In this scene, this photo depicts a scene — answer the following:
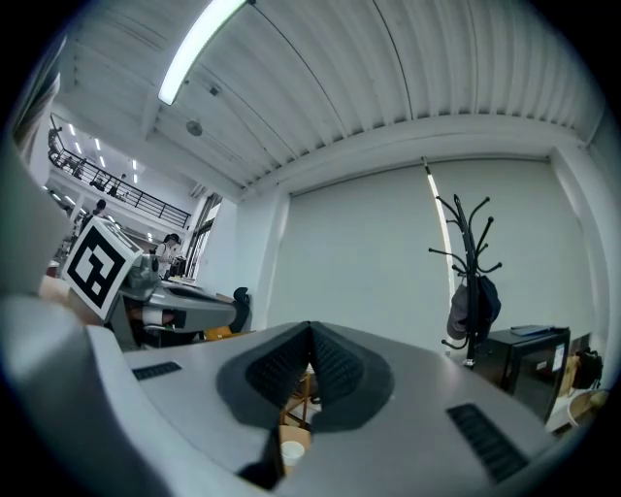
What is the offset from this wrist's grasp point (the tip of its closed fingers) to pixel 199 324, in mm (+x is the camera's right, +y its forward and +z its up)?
(-117, 19, -29)

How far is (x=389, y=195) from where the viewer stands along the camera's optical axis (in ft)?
4.34

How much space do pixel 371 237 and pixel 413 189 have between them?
64.9 cm

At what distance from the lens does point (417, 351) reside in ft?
0.19

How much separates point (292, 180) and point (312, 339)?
2149mm

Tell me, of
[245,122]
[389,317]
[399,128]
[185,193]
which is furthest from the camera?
[185,193]

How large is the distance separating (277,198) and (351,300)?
163.8cm

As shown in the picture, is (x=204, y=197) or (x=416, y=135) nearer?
(x=416, y=135)

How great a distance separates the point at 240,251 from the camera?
2.06 metres

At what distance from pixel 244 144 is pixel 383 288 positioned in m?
2.40

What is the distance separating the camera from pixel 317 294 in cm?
139.7

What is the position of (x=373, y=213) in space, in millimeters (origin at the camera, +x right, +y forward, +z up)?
(591, 1364, 359)

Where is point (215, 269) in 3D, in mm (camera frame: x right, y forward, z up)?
(-1769, 2362, -365)

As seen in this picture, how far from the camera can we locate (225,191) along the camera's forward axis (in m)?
2.35

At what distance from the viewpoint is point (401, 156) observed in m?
1.29

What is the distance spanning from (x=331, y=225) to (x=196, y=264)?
15.945ft

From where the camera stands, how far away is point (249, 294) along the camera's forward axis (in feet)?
5.35

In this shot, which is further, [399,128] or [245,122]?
[245,122]

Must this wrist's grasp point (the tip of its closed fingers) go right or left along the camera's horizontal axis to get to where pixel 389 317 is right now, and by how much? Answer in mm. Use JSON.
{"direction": "right", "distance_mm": 601}

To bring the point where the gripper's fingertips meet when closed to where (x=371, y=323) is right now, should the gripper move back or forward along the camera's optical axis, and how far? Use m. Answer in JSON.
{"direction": "forward", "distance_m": 0.955}

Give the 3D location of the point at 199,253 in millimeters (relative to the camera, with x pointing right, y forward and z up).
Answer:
(-3868, 4239, -154)

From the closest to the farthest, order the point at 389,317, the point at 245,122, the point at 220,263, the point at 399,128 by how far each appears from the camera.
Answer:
the point at 389,317
the point at 399,128
the point at 245,122
the point at 220,263

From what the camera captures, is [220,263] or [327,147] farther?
[220,263]

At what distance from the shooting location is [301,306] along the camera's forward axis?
1.45 m

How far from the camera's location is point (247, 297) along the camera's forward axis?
156.1 centimetres

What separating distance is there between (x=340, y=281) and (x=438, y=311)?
84.0 centimetres

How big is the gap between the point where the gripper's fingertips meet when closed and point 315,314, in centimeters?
135.7
